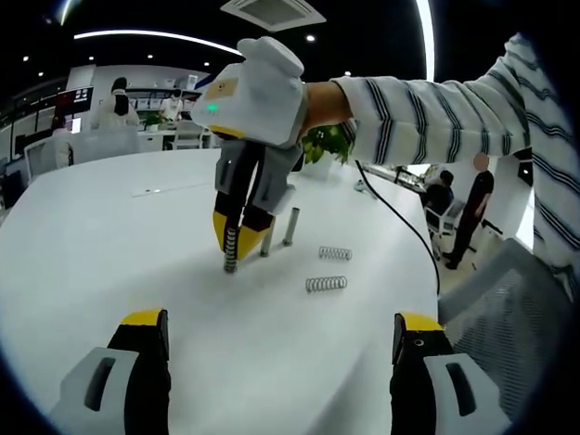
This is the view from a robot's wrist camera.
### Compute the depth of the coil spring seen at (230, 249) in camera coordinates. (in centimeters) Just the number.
20.3

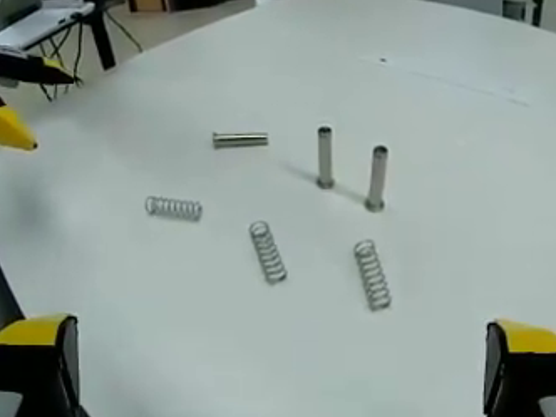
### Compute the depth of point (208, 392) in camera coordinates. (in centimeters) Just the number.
19.5

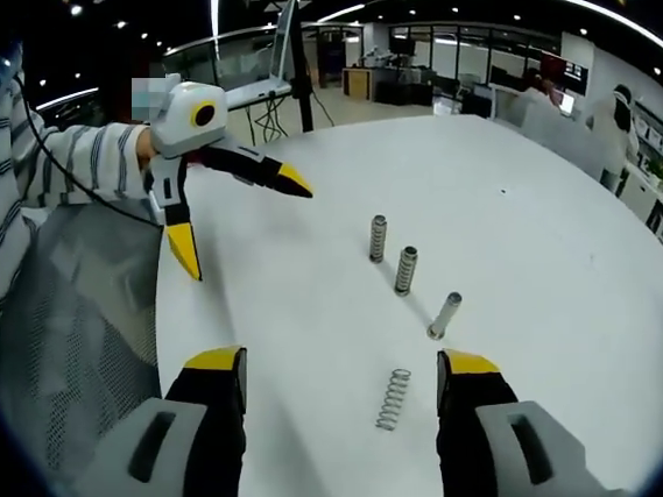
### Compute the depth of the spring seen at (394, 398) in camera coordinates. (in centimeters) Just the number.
16.8

